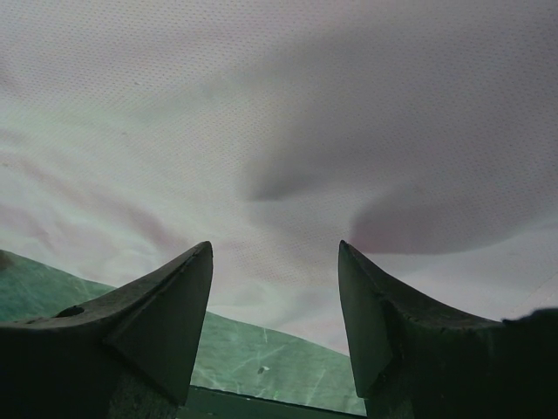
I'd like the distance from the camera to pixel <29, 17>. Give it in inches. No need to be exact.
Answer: I'd estimate 5 inches.
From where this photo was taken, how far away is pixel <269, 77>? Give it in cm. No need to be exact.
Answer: About 12 centimetres from the camera.
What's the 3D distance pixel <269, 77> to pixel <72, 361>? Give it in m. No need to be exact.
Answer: It's about 0.10 metres.
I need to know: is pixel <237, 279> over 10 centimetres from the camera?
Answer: Yes.
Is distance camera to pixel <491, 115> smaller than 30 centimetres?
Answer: Yes.
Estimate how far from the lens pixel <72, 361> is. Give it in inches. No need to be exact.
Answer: Roughly 2 inches from the viewpoint.
